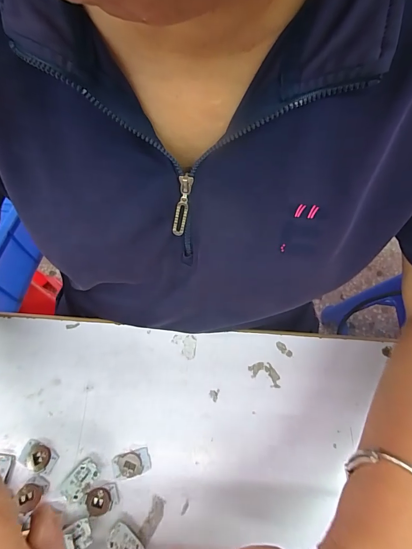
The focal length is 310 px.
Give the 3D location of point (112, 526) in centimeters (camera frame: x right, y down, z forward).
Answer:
(-7.1, 19.4, 25.9)

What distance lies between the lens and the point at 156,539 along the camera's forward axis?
0.259 metres

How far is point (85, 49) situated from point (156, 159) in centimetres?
6.5

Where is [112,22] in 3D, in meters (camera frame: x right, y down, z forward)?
(-0.047, -0.126, 0.150)

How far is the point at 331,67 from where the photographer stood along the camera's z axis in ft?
0.464

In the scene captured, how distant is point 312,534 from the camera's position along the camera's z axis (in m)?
0.254

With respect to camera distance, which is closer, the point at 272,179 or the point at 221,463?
the point at 272,179

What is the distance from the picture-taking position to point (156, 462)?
277mm

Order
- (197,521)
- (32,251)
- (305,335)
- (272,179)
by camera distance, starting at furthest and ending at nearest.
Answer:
(32,251) → (305,335) → (197,521) → (272,179)

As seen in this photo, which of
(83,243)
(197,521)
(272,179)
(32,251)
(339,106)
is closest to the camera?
(339,106)

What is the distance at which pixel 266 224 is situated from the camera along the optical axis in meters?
0.199

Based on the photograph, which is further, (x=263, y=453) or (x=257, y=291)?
(x=263, y=453)

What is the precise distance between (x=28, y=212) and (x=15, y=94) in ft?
0.246

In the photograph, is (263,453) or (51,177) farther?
(263,453)

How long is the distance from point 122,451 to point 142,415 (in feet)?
0.099

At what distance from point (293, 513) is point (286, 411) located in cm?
7.3

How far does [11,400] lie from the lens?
11.65 inches

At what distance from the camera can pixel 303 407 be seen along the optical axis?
295 millimetres

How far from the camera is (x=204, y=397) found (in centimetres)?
29.7

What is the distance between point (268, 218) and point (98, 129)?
118 millimetres

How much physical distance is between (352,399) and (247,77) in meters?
0.286

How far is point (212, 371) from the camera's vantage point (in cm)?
30.5

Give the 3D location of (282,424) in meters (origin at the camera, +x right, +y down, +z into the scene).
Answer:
(0.069, 0.134, 0.289)
